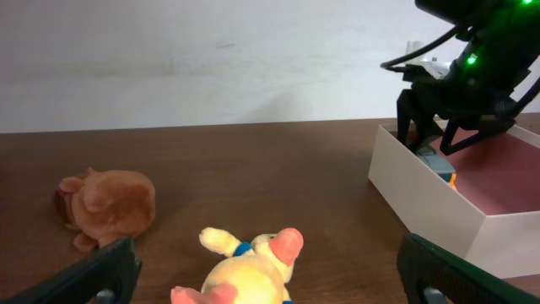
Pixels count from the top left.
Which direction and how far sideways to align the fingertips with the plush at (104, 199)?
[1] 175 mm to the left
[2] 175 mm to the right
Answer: [1] 175 mm to the left
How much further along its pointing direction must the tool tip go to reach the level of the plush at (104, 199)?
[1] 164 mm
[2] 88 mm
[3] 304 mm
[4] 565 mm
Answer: [1] 164 mm
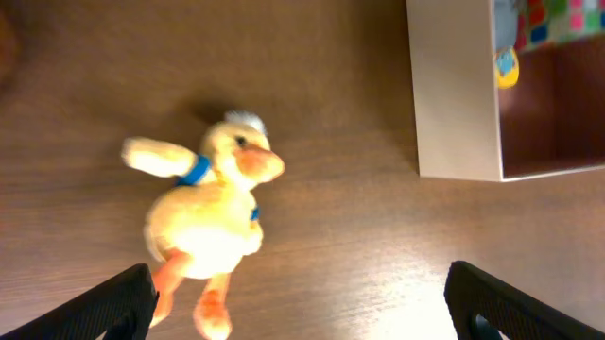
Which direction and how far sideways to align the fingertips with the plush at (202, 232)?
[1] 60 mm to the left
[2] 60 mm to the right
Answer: [1] 60 mm to the left
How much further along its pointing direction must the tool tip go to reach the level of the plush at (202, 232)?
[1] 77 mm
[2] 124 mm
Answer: [1] 77 mm
